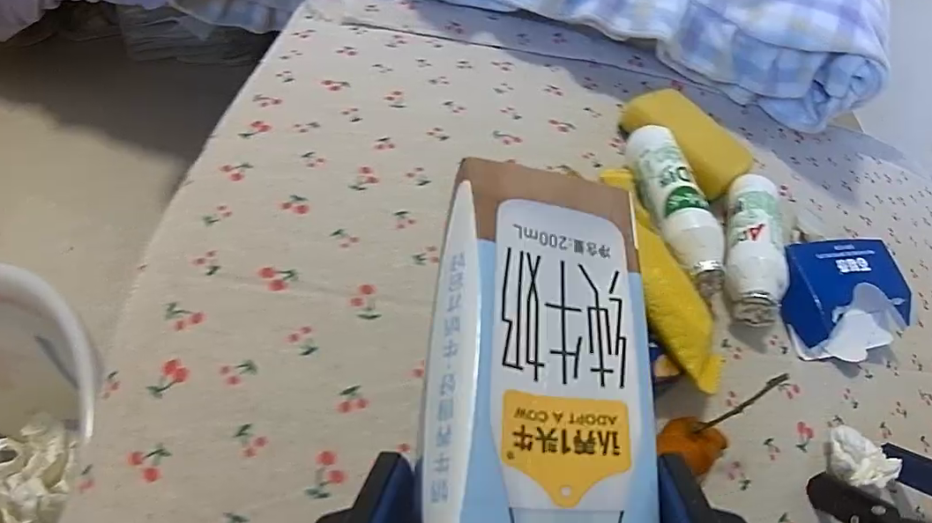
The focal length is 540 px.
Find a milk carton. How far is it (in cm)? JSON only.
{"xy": [542, 393], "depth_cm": 10.8}
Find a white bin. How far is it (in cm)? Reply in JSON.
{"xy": [66, 322], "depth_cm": 17.9}
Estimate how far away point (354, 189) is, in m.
0.260
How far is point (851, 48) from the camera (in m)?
0.336
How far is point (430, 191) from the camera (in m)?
0.275
